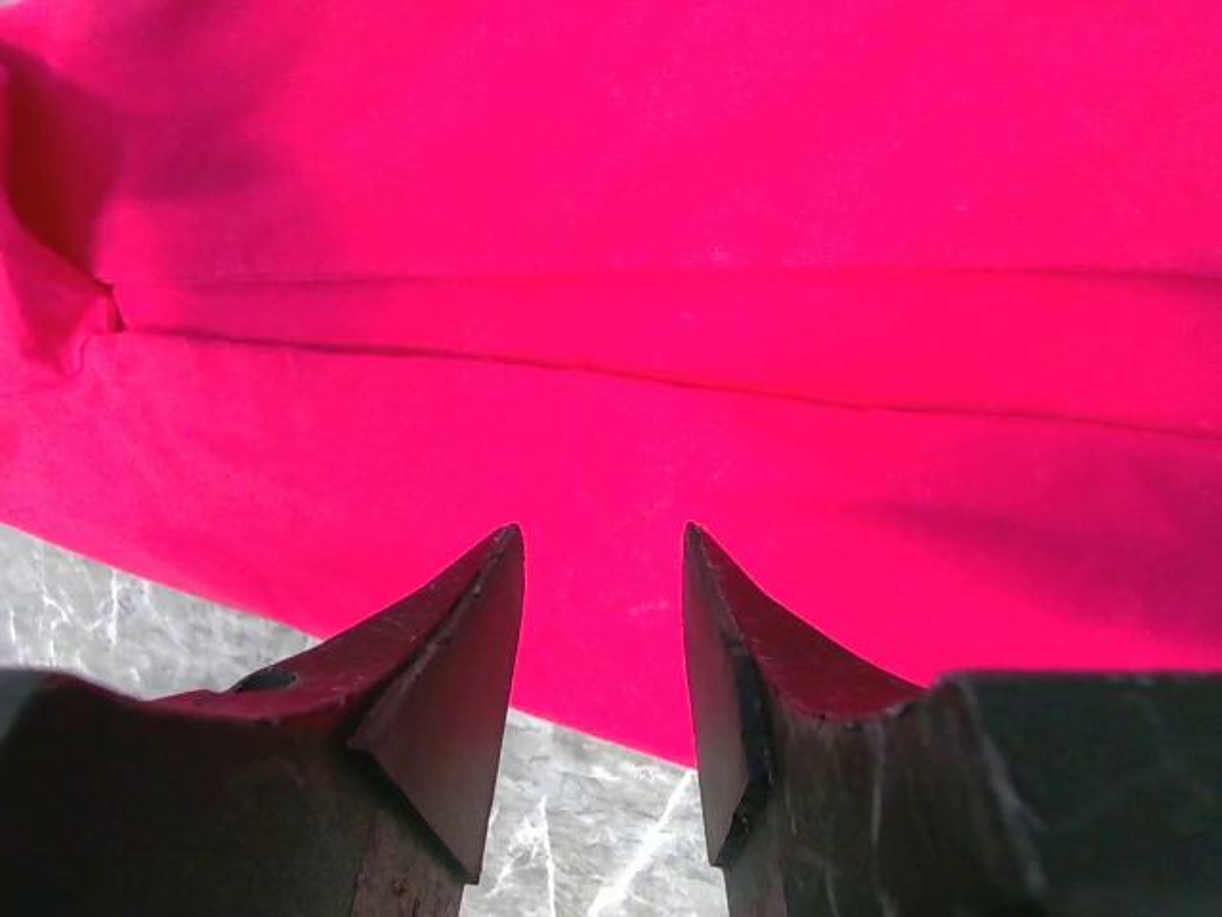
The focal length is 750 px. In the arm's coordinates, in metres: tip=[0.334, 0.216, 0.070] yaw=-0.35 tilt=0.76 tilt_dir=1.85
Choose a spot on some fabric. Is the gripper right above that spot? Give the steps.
Fabric: at (842, 285)
Where the gripper would land: (709, 475)
Gap right in the picture ~ 0.031 m
Gap up in the picture ~ 0.049 m
Picture right, in the arm's axes = (cos(yaw), sin(yaw)) = (cos(-0.35), sin(-0.35)) = (0.939, -0.343)
Picture up, in the arm's axes = (-sin(yaw), cos(yaw)) = (0.343, 0.939)
Move = gap right * picture right + gap up * picture up = 0.031 * (0.939, -0.343) + 0.049 * (0.343, 0.939) = (0.046, 0.035) m
New position = tip + move = (0.334, 0.216) + (0.046, 0.035) = (0.380, 0.251) m
Distance to move = sqrt(0.046**2 + 0.035**2) = 0.058 m
Lined up (within 0.02 m)? 0.058 >= 0.02, so no
